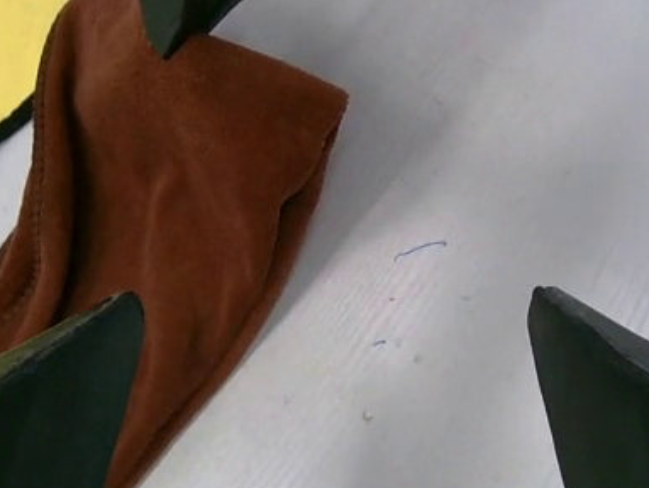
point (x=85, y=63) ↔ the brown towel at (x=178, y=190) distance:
6.6 centimeters
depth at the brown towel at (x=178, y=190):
29.5 centimeters
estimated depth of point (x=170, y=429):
29.7 centimeters
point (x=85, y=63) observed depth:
28.0 centimeters
